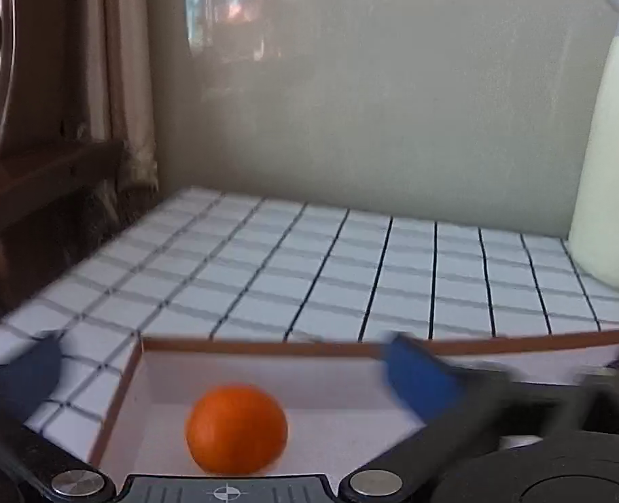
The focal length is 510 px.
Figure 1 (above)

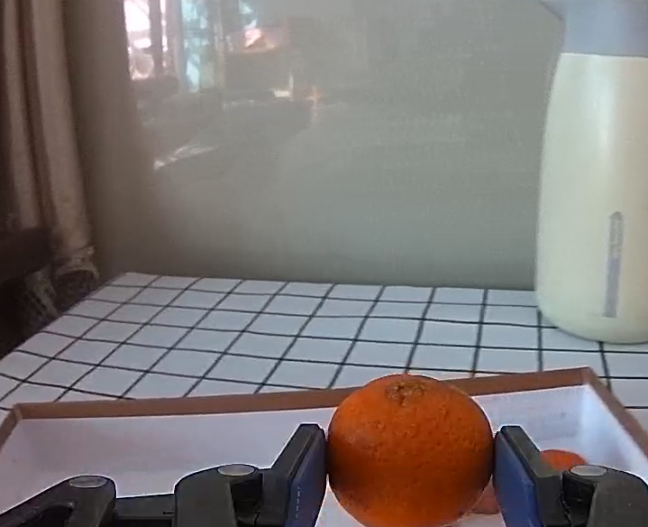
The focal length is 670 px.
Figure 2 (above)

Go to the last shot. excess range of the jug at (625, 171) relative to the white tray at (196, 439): 3.1 inches.
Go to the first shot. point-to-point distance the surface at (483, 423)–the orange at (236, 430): 5.2 inches.
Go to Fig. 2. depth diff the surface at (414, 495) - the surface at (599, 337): -13.7 inches.
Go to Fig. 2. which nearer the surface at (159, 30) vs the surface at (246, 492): The surface at (246, 492).
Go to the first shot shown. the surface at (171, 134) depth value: 24.1 inches.
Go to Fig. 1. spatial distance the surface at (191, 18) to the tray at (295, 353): 18.0 inches.
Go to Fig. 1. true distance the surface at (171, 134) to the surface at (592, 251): 19.7 inches.
